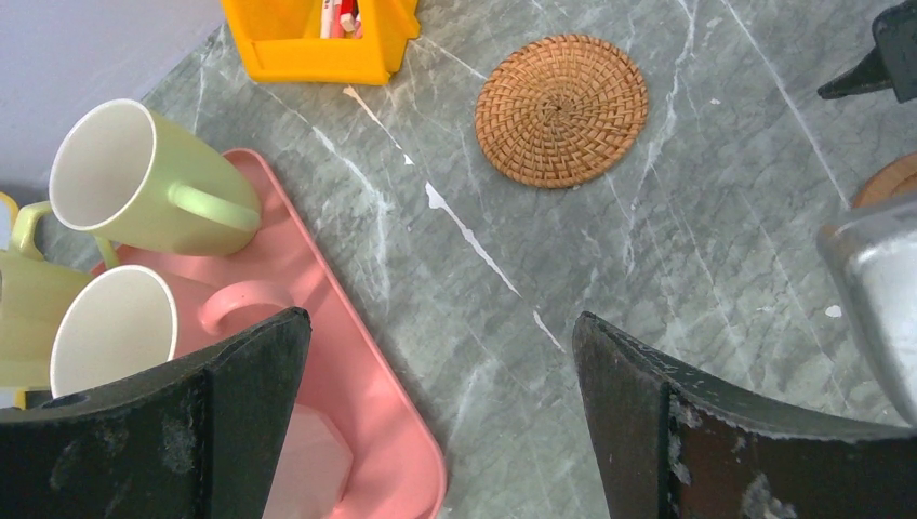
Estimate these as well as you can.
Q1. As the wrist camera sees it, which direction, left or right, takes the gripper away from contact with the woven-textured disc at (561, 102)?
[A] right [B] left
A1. [B]

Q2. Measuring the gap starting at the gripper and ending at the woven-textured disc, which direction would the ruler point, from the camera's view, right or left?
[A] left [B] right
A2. [B]

